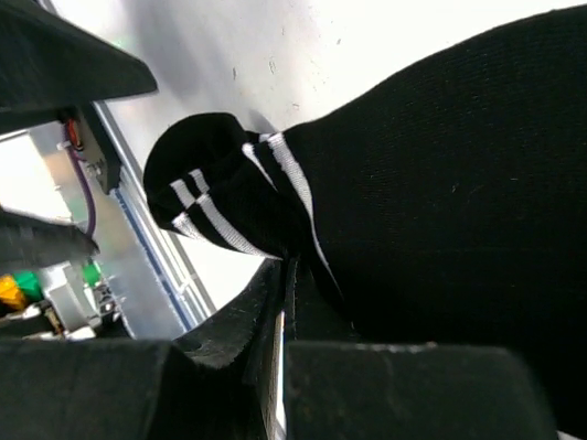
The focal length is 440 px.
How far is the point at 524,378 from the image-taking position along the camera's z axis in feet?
0.106

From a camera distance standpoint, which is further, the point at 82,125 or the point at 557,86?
the point at 82,125

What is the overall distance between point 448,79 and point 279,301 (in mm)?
61

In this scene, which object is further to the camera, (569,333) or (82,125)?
(82,125)

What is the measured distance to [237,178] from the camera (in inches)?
5.21

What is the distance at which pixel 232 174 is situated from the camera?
135mm

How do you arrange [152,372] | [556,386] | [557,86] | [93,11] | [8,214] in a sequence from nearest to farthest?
[152,372], [557,86], [556,386], [8,214], [93,11]

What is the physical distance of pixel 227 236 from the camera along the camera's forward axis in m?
0.131

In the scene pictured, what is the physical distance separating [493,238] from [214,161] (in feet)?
0.284

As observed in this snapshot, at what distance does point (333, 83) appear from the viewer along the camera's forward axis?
110mm

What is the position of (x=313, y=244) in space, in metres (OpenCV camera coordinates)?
(0.006, 0.008, 0.136)

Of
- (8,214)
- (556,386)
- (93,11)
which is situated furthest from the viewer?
(93,11)

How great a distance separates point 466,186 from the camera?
0.086 meters

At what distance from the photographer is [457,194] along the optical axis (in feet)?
0.289

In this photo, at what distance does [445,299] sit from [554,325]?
0.080ft

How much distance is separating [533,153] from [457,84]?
1.9cm

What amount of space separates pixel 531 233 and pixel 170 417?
0.229 feet

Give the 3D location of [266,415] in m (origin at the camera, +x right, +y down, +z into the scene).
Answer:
(-0.003, 0.024, 0.055)

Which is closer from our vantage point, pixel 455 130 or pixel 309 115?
pixel 455 130

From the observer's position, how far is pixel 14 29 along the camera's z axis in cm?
14.7

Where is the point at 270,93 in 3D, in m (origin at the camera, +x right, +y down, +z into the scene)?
(-0.007, -0.040, 0.135)

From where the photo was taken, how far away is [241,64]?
14.1 centimetres

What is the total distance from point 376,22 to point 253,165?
0.188 feet
